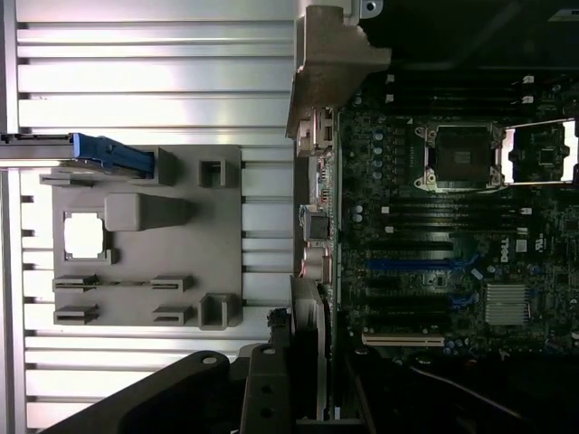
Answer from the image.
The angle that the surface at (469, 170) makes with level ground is 1°.
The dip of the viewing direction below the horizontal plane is 87°.
